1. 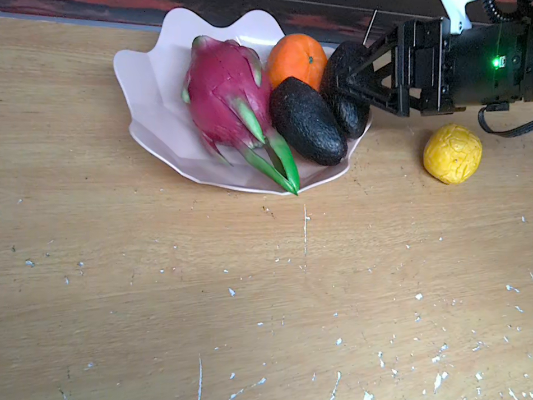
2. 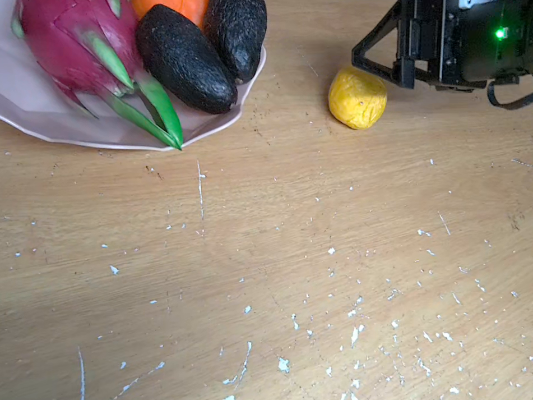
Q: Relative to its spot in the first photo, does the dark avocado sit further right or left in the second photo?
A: Left
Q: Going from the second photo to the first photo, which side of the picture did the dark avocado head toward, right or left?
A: Right
